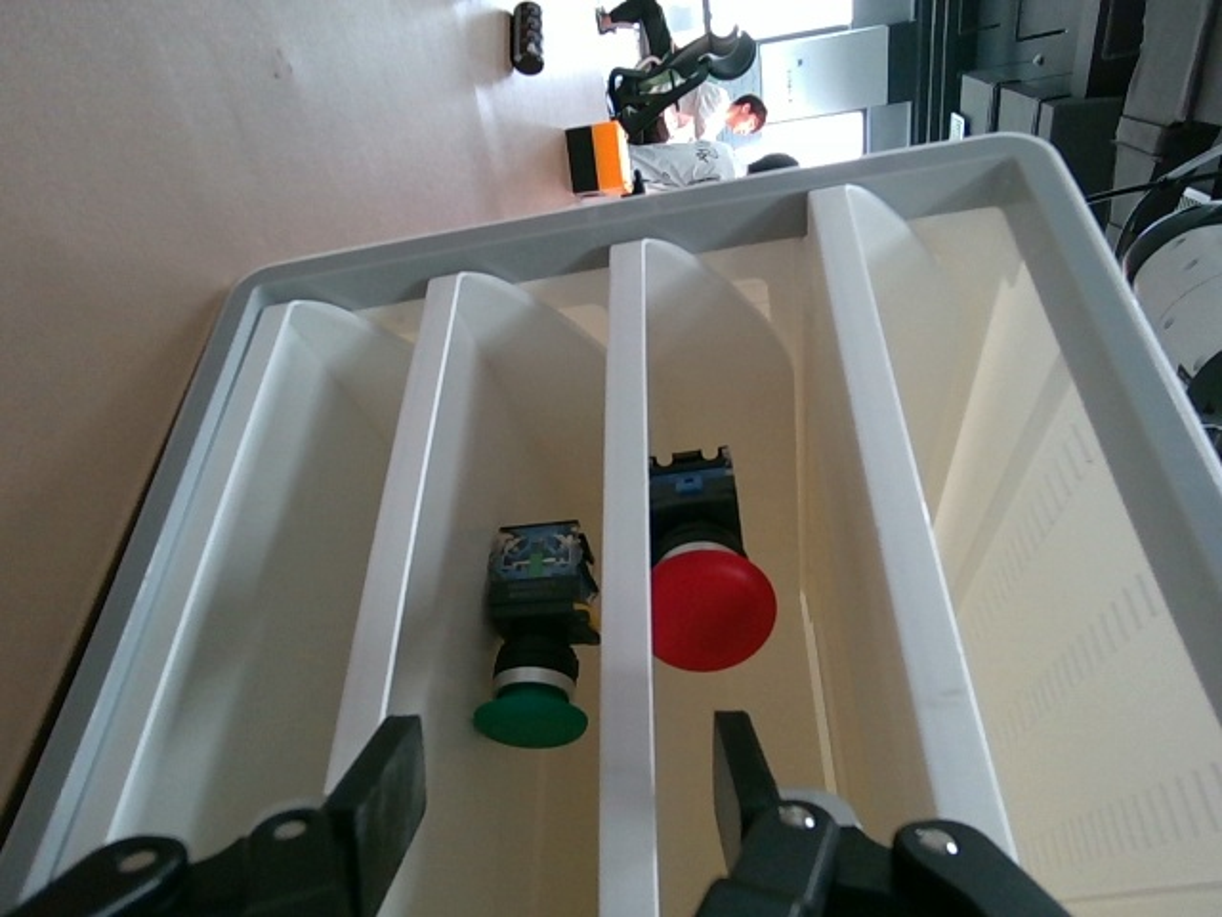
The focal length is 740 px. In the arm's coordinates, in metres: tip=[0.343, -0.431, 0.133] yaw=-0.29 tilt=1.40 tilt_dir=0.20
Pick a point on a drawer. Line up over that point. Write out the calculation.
Drawer: at (1070, 384)
Going straight down, the gripper lands at: (570, 746)
Error right in the picture ≈ 0.039 m
Error up in the picture ≈ 0.095 m
Picture right, in the arm's axes = (cos(yaw), sin(yaw)) = (cos(-0.29), sin(-0.29)) = (0.958, -0.286)
Picture up, in the arm's axes = (-sin(yaw), cos(yaw)) = (0.286, 0.958)
Move = error right * picture right + error up * picture up = 0.039 * (0.958, -0.286) + 0.095 * (0.286, 0.958) = (0.065, 0.080) m
Goal = tip + move = (0.343, -0.431) + (0.065, 0.080) = (0.408, -0.351) m
Distance to move = sqrt(0.065^2 + 0.080^2) = 0.103 m
Lined up before moving (within 0.02 m)? 0.103 >= 0.02, so no
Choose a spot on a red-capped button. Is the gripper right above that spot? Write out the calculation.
Red-capped button: at (709, 583)
Going straight down, the gripper lands at: (570, 746)
Error right in the picture ≈ 0.019 m
Error up in the picture ≈ 0.039 m
Picture right, in the arm's axes = (cos(yaw), sin(yaw)) = (cos(-0.29), sin(-0.29)) = (0.958, -0.286)
Picture up, in the arm's axes = (-sin(yaw), cos(yaw)) = (0.286, 0.958)
Move = error right * picture right + error up * picture up = 0.019 * (0.958, -0.286) + 0.039 * (0.286, 0.958) = (0.029, 0.032) m
Goal = tip + move = (0.343, -0.431) + (0.029, 0.032) = (0.372, -0.399) m
Distance to move = sqrt(0.029^2 + 0.032^2) = 0.043 m
Lined up (within 0.02 m)? 0.043 >= 0.02, so no
